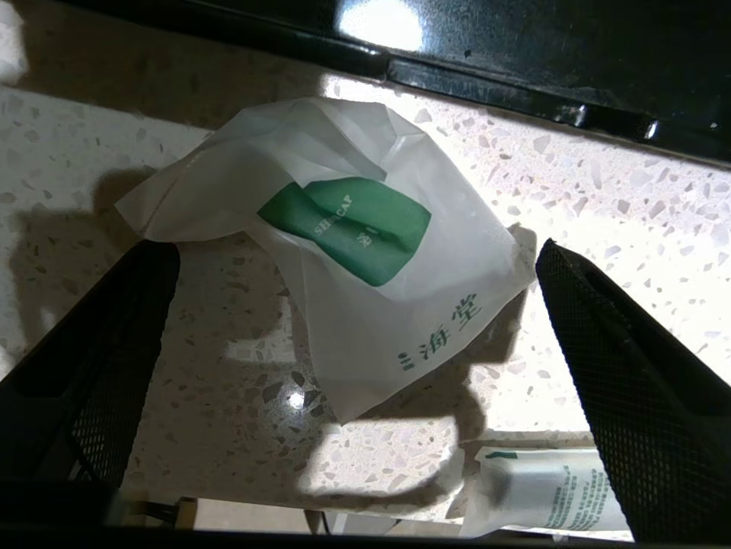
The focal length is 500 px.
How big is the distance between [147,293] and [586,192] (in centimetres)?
11.5

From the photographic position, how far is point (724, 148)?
0.456ft

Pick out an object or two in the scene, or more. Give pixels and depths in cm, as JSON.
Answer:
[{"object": "short white pouch", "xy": [364, 305], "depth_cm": 10.7}]

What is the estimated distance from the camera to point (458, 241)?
0.374ft

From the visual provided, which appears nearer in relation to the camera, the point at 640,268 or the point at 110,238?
the point at 110,238

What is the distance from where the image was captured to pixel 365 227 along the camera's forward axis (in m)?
0.101

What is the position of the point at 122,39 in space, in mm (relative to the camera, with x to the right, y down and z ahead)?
(-56, -54, 110)

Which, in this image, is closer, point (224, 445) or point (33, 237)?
point (33, 237)

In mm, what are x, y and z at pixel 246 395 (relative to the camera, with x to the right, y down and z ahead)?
(-36, 36, 144)

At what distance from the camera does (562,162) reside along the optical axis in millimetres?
136

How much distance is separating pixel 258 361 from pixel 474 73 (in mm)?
95

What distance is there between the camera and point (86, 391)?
72mm

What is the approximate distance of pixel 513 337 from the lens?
15.1cm

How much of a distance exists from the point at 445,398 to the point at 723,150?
100mm

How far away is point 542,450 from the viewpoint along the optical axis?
0.549ft

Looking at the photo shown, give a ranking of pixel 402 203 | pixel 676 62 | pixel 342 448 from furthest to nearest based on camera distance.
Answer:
pixel 342 448
pixel 676 62
pixel 402 203

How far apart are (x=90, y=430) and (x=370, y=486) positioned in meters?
0.110

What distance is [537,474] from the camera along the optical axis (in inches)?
5.93
